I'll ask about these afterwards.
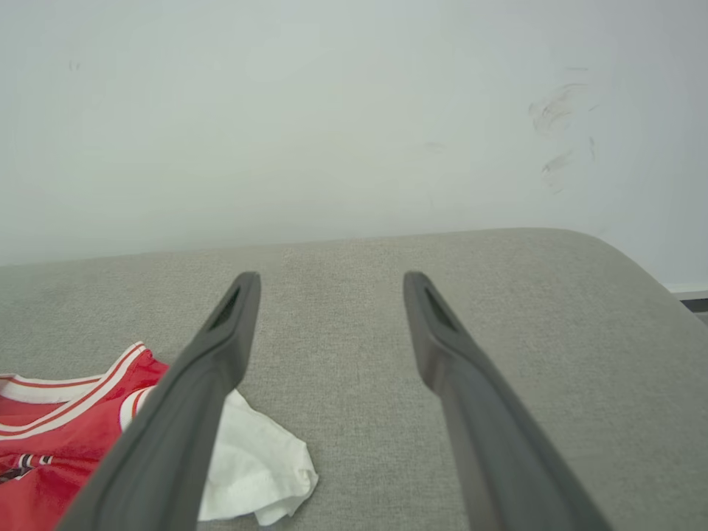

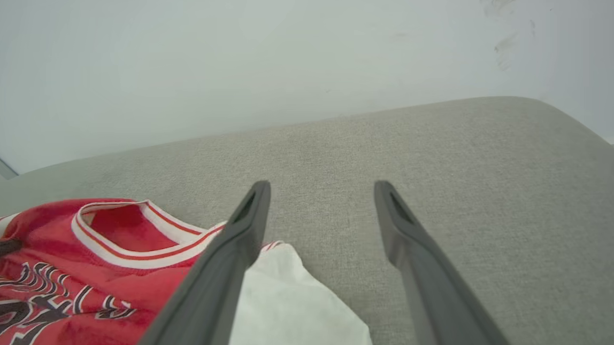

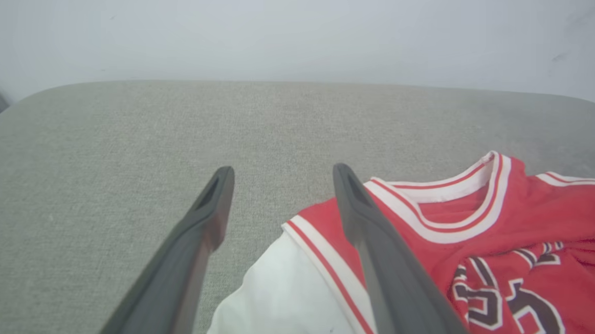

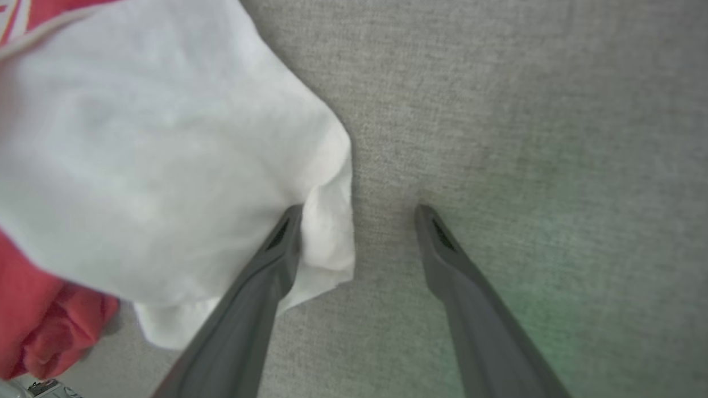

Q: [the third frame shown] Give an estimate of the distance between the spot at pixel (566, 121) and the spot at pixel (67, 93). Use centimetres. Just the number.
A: 78.6
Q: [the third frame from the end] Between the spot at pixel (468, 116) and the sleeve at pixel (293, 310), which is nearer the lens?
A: sleeve at pixel (293, 310)
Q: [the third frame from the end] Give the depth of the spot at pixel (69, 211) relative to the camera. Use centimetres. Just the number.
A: 27.2
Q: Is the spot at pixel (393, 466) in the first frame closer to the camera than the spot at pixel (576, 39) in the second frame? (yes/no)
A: Yes
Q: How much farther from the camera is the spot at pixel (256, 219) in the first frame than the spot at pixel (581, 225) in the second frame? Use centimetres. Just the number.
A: 45.1
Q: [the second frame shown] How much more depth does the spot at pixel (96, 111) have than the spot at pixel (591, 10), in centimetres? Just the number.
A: 21.6
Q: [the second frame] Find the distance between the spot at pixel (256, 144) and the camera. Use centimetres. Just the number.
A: 41.2
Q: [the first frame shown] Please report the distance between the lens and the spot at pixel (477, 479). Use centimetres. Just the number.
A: 6.5
